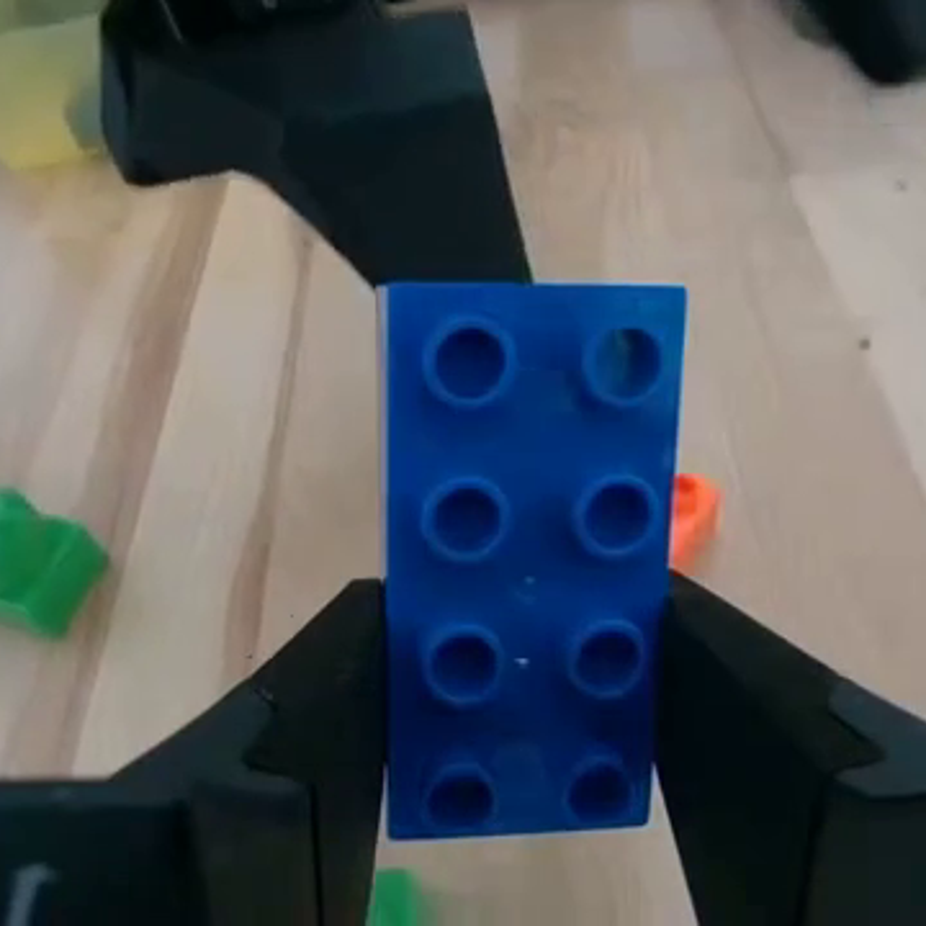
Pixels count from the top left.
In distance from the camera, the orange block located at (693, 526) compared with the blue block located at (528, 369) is farther.
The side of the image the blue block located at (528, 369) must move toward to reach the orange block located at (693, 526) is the right.
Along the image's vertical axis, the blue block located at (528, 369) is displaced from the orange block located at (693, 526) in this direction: up.
